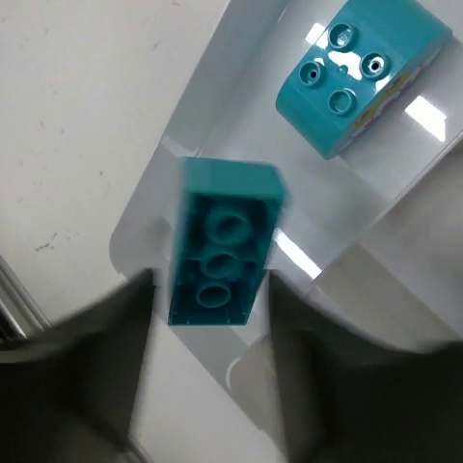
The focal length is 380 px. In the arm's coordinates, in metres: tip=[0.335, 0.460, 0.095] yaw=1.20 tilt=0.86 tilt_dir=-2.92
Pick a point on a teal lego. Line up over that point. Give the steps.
Teal lego: pixel (380, 43)
Going straight down, the gripper lands at: (209, 277)
Gap right in the image ≈ 0.052 m
Gap up in the image ≈ 0.085 m
Image right, in the arm's axes = (cos(yaw), sin(yaw)) = (cos(1.20), sin(1.20)) = (0.362, 0.932)
Image up, in the arm's axes = (-sin(yaw), cos(yaw)) = (-0.932, 0.362)
Move = gap right × image right + gap up × image up = 0.052 × (0.362, 0.932) + 0.085 × (-0.932, 0.362) = (-0.060, 0.079) m
Goal = tip + move = (0.335, 0.460) + (-0.060, 0.079) = (0.275, 0.539) m
Length of the move = √((-0.060)² + 0.079²) = 0.099 m
Lined up before the move (within 0.02 m)? 0.099 ≥ 0.02, so no
